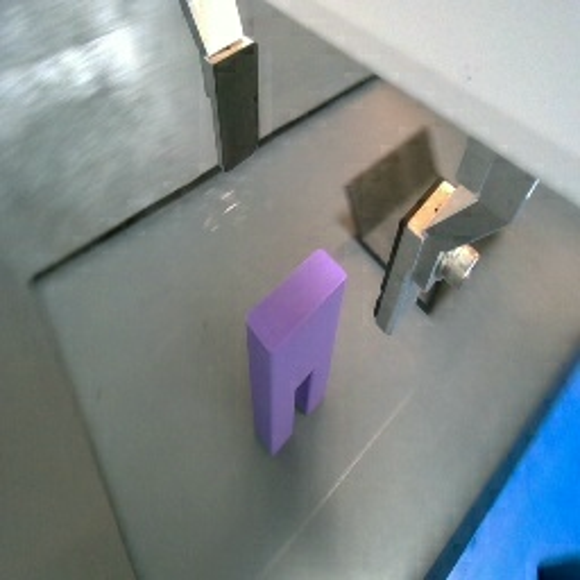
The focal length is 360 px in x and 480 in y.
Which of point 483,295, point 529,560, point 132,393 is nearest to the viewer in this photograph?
point 529,560

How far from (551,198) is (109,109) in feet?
1.466

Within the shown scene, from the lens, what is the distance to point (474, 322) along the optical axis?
0.293m

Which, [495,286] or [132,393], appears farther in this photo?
[495,286]

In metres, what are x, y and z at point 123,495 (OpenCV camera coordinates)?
(-0.102, 0.097, 0.224)

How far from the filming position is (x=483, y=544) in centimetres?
17.0

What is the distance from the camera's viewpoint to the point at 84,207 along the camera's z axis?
1.025 feet

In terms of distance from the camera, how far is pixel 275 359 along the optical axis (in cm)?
16.5

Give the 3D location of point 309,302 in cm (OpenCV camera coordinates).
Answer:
(1.3, 0.4, 17.3)

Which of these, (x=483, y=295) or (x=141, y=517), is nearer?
(x=141, y=517)

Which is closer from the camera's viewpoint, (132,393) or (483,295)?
(132,393)

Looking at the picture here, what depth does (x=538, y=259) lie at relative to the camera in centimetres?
32.9

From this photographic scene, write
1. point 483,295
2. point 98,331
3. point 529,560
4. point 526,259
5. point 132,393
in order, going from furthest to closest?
1. point 526,259
2. point 483,295
3. point 98,331
4. point 132,393
5. point 529,560

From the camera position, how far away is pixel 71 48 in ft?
1.003

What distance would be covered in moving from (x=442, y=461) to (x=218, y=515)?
151mm

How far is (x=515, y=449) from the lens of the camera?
0.231 meters

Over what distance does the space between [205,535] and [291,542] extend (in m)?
0.052

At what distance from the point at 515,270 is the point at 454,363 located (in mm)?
108

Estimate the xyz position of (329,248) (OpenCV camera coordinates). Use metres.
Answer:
(0.043, -0.031, 0.329)

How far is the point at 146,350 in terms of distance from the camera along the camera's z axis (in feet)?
0.898

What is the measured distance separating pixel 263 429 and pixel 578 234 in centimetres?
34.4

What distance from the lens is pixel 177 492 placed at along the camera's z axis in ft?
0.740

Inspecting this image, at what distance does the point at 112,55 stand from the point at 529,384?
0.407m
